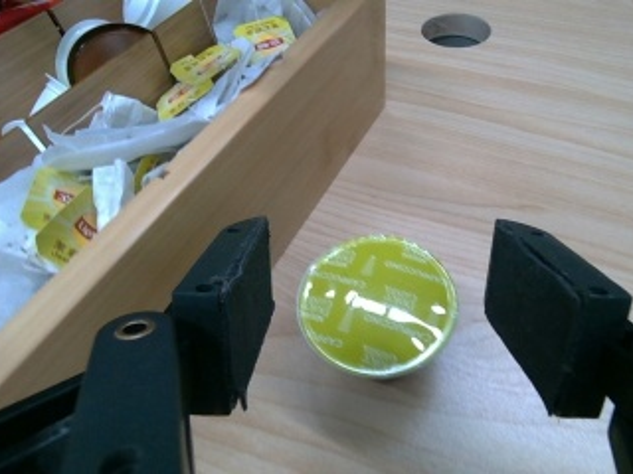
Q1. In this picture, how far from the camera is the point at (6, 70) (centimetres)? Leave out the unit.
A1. 21.6

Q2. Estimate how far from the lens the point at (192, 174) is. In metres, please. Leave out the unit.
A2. 0.135

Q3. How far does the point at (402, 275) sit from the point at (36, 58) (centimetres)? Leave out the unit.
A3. 21.4

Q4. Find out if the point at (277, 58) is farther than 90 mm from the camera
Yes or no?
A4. Yes.

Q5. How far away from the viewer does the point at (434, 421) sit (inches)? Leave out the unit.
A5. 5.9

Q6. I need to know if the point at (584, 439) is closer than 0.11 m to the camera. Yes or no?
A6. No.

